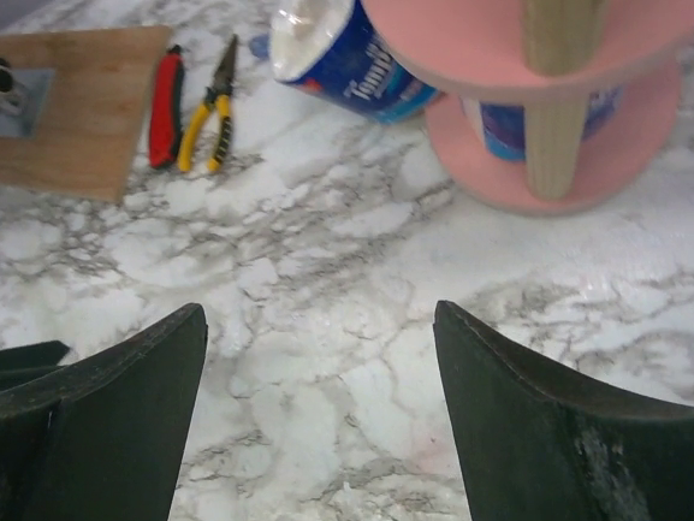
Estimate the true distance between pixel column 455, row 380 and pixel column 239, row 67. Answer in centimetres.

approx. 47.8 cm

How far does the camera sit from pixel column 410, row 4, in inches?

approx. 8.8 in

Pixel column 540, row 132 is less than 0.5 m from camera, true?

yes

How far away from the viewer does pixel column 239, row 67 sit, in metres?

approx. 0.512 m

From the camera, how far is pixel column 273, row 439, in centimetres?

approx. 41.2 cm

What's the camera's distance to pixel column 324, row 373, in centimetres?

approx. 40.8 cm

